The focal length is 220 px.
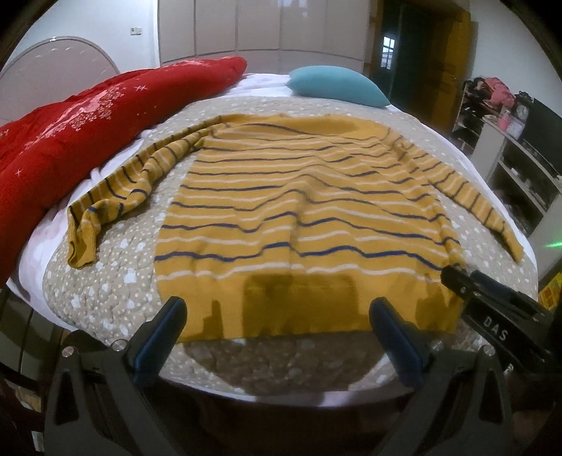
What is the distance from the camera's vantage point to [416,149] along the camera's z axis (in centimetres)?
40.7

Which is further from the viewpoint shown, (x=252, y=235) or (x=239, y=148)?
(x=239, y=148)

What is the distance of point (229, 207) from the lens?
0.249 m

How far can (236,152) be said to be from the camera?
349mm

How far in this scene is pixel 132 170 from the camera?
11.46 inches

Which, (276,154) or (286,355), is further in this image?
(276,154)

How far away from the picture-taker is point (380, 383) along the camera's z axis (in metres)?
0.148

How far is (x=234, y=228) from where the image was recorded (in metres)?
0.218

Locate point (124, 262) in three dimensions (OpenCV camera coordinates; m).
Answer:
(-0.163, 0.029, 0.187)

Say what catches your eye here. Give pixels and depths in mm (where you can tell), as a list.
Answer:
- dotted beige bedspread [116,281]: 173 mm
- teal pillow [337,86]: 674 mm
- round white headboard [53,67]
- red quilt [88,119]

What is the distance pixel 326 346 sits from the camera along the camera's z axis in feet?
0.539

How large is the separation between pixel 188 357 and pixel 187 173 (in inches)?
9.81

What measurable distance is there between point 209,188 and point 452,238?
32.9cm

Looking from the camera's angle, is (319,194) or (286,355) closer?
(286,355)

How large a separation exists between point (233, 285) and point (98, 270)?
0.162 meters

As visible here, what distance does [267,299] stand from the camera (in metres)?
0.164

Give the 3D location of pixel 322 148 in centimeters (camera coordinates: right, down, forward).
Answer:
(7.8, -15.3, 35.7)

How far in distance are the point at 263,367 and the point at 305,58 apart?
2302 mm
